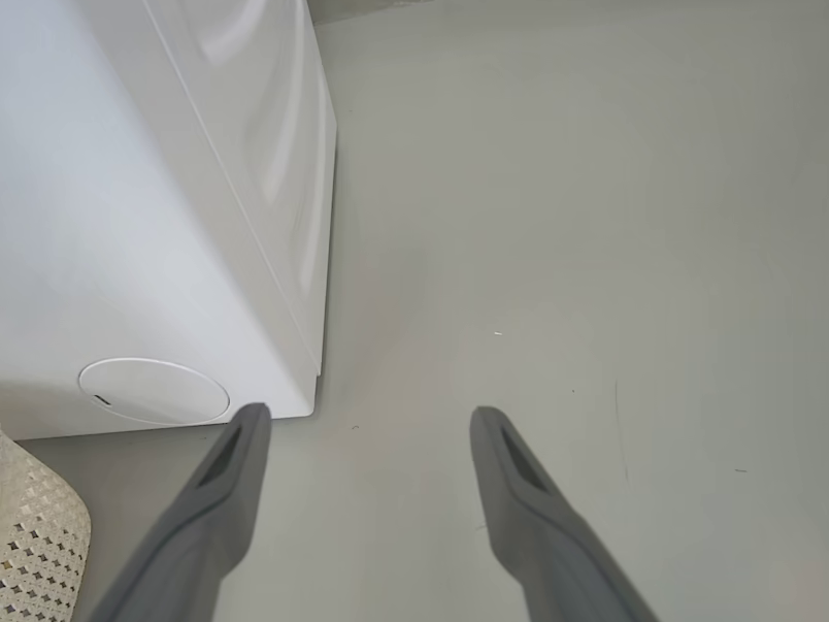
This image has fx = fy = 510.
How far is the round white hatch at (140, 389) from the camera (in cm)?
35.7
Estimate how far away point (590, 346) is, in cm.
40.6
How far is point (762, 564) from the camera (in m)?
0.300
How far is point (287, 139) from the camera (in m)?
0.386
